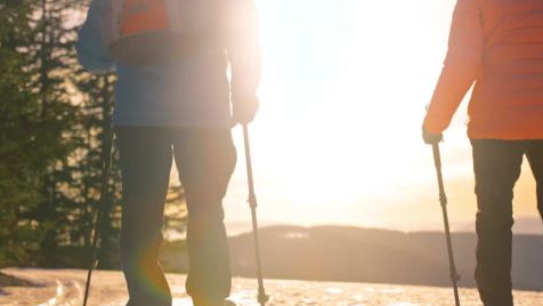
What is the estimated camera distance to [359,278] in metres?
20.4

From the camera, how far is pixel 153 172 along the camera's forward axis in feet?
13.7

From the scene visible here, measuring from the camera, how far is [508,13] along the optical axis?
14.4ft

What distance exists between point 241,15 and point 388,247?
64.4 feet

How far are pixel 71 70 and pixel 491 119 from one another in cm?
2340

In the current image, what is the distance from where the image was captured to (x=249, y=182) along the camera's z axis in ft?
14.4

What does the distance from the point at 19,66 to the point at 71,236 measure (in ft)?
53.5

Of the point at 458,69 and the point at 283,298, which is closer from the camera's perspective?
the point at 458,69

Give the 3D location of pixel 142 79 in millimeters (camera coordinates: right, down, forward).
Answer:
(-750, -426, 4210)

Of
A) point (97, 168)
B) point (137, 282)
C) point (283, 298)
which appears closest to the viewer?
point (137, 282)

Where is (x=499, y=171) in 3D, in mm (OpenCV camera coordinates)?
(1407, 117, 4503)

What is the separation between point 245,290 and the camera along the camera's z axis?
10.6 m

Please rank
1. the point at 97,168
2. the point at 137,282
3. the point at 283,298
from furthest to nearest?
the point at 97,168 → the point at 283,298 → the point at 137,282

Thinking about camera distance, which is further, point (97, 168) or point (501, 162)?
point (97, 168)

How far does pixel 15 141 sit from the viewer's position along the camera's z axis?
946 cm

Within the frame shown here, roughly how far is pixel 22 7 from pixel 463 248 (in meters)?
11.7

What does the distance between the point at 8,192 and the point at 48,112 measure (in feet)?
4.02

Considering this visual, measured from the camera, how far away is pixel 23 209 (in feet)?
36.5

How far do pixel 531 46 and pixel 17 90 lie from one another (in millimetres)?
7570

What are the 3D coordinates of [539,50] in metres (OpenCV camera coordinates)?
(1.60, -0.61, 4.39)

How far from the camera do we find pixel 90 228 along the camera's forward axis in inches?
1003

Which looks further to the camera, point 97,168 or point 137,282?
point 97,168

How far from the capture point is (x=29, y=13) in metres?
10.3
